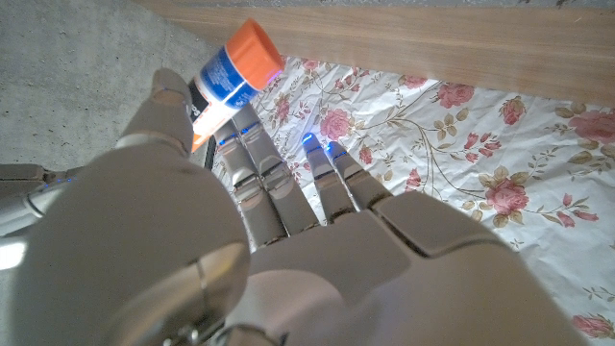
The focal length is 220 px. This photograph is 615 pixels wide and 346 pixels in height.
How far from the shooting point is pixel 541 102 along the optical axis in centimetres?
37.6

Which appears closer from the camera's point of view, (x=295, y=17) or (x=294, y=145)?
(x=295, y=17)

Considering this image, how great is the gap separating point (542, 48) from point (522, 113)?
0.18 m

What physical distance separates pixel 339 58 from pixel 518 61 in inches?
12.85

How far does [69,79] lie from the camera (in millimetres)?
566

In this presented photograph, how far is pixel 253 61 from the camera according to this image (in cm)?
9.9

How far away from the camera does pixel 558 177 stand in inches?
13.91

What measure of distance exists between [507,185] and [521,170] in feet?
0.10

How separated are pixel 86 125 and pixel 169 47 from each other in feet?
1.10

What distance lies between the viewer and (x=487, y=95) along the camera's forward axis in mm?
414

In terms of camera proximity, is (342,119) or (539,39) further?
(342,119)

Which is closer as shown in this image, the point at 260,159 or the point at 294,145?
the point at 260,159

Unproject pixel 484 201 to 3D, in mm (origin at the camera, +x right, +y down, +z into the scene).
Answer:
(342, 40, 404)

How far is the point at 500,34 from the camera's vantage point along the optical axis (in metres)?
0.25

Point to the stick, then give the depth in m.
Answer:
(238, 73), 0.102 m

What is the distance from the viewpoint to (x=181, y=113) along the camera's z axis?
8.2 cm

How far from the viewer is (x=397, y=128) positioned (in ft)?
1.64

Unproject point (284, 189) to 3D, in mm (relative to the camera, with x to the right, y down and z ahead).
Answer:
(-9, 6, 115)
